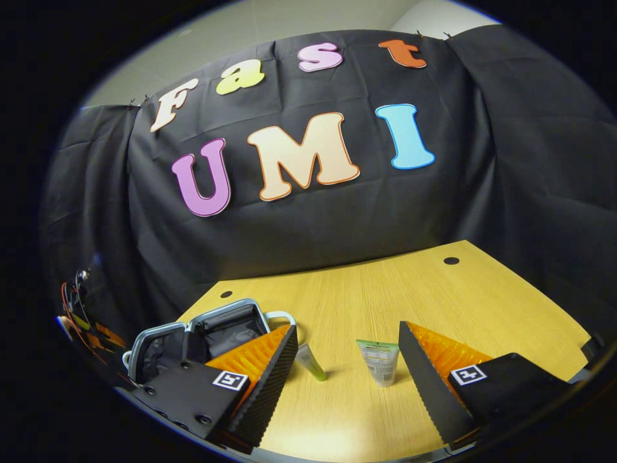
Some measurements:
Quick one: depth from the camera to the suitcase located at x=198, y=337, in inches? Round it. 17 inches
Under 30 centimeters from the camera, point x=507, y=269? No
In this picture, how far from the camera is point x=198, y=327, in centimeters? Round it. 48 centimeters
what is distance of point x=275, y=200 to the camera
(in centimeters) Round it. 75 centimeters
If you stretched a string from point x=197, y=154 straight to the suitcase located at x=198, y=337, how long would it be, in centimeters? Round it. 77 centimeters
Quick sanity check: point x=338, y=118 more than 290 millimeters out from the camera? Yes
